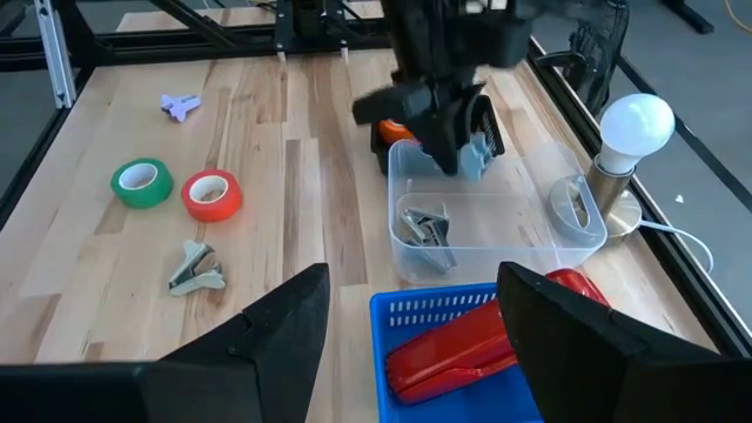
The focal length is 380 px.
[request] The tub located at 494,216 left or right of gripper? Format: JSON
[reply] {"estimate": "right"}
[request] Judging by the photo, are the gripper fingertips left of the silver stapler remover located at 425,227 or right of it? Format: JSON
[reply] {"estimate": "left"}
